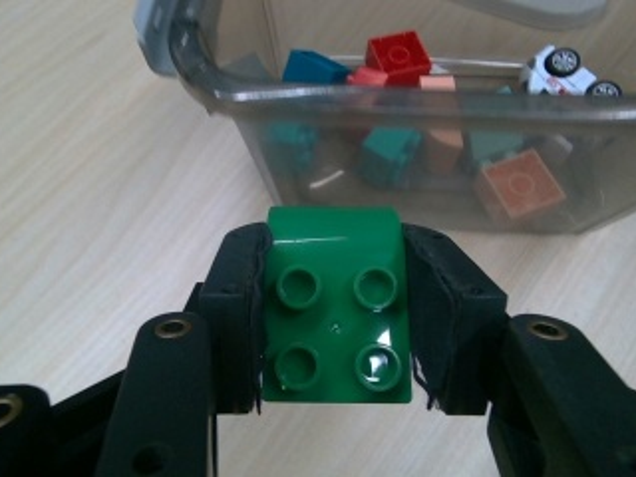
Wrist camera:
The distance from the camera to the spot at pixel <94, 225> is twenty-six centimetres.
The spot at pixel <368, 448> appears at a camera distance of twenty-one centimetres.
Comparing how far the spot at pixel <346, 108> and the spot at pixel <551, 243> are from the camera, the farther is the spot at pixel <551, 243>.
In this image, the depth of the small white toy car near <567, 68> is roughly twenty-four centimetres.
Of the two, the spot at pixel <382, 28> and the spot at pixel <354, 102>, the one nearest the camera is the spot at pixel <354, 102>.
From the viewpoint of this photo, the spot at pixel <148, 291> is twenty-five centimetres away.
